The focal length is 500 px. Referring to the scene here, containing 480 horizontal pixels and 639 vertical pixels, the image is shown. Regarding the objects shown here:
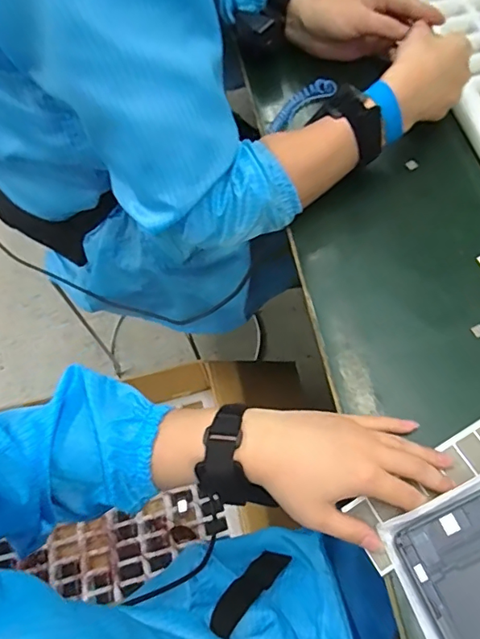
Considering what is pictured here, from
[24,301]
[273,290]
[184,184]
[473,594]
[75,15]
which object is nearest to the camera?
[473,594]

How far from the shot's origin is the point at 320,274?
485mm

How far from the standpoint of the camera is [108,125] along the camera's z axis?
409mm

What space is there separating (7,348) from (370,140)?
113.0 cm

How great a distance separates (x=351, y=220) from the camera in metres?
0.524

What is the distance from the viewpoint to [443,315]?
45.0 centimetres

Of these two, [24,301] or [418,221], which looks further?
[24,301]

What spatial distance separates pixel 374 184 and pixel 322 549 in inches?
15.57

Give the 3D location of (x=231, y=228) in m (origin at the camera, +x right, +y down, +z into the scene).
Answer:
(-0.005, -0.083, 0.476)

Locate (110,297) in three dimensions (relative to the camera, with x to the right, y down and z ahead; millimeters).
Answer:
(-180, -29, 745)

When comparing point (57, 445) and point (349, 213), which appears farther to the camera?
point (349, 213)

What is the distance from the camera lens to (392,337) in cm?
44.3

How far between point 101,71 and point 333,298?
0.258m

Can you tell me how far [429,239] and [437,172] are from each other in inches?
3.46

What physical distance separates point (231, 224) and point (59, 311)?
40.15 inches

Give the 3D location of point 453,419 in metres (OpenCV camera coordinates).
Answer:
(0.183, 0.086, 0.398)

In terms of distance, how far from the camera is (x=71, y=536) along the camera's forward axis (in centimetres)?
94.4

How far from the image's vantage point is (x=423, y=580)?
339 mm

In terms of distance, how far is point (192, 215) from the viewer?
0.469 m

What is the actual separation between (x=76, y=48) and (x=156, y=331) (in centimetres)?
95.5

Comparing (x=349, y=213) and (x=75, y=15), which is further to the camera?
(x=349, y=213)

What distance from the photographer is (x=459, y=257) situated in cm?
47.9

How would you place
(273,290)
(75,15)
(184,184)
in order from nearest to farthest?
(75,15) → (184,184) → (273,290)
